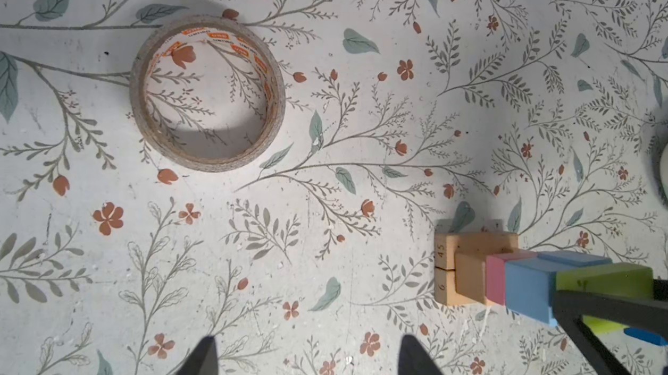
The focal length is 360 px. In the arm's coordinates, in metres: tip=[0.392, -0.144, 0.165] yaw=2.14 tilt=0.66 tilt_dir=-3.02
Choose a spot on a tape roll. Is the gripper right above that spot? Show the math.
Tape roll: pixel (210, 160)
Going straight down, the gripper lands at: (228, 264)
Error right in the image ≈ -0.016 m
Error up in the image ≈ 0.061 m
Image right, in the arm's axes = (cos(yaw), sin(yaw)) = (cos(2.14), sin(2.14)) = (-0.539, 0.842)
Image up, in the arm's axes = (-sin(yaw), cos(yaw)) = (-0.842, -0.539)
Move = error right × image right + error up × image up = -0.016 × (-0.539, 0.842) + 0.061 × (-0.842, -0.539) = (-0.043, -0.046) m
Target = tip + move = (0.392, -0.144) + (-0.043, -0.046) = (0.349, -0.190) m
Length of the move = √((-0.043)² + (-0.046)²) = 0.063 m
Lined up (within 0.02 m)? 0.063 ≥ 0.02, so no
